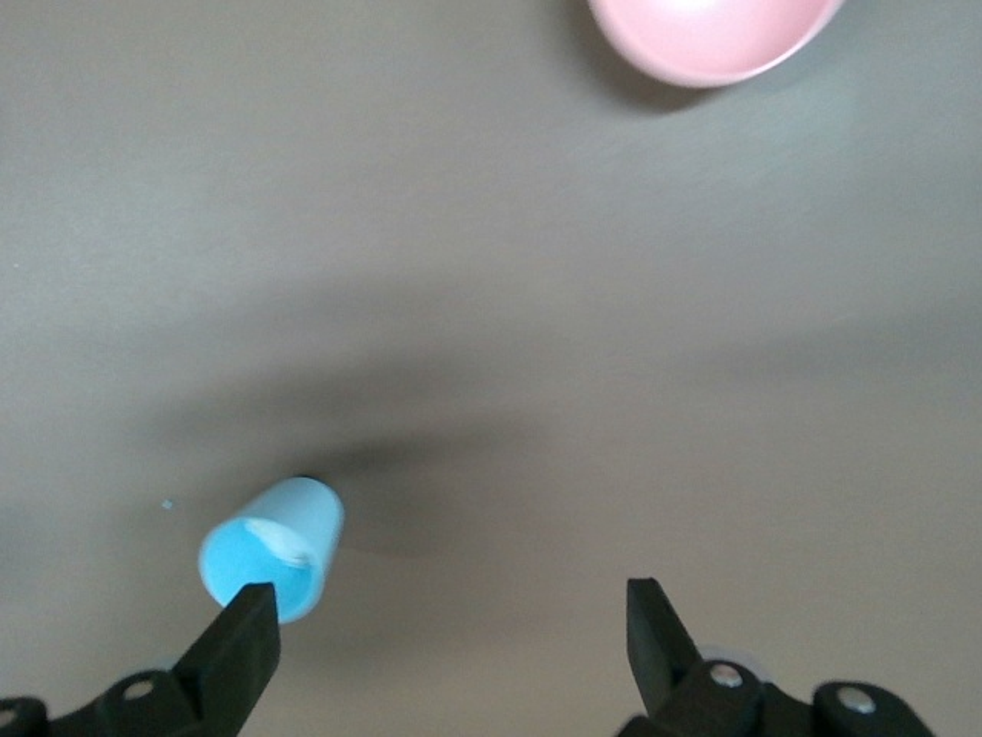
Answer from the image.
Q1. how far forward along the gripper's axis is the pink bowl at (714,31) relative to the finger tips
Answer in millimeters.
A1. 200 millimeters

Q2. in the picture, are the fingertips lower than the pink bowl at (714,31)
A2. yes

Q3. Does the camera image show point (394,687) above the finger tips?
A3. no

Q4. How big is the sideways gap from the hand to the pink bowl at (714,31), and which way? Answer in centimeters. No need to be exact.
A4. 14 centimeters to the right

